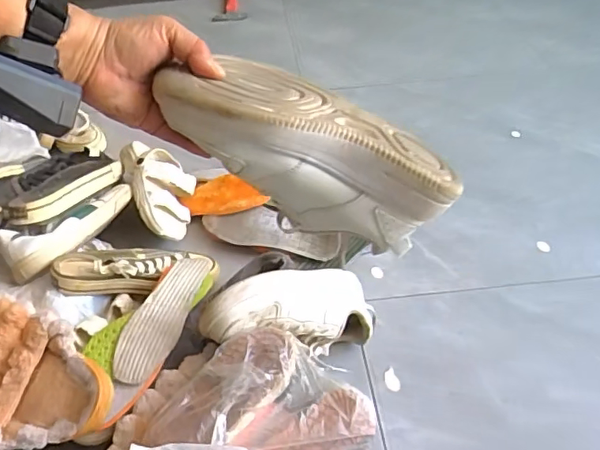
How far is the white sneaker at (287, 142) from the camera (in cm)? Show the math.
Opposite edges: (155, 73), (427, 221)
Real size across the view ≈ 25.0 cm
Size in pixels = √((427 − 155)² + (221 − 73)²) = 310 px
Focal length ≈ 530 px
Distance = focal length × real size / size in pixels = 530 × 25.0 / 310 = 42.7 cm
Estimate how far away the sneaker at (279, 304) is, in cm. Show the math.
Opposite edges: (201, 311), (374, 312)
Real size across the view ≈ 23.2 cm
Size in pixels = √((374 − 201)² + (312 − 311)²) = 173 px
Distance = focal length × real size / size in pixels = 530 × 23.2 / 173 = 71.1 cm
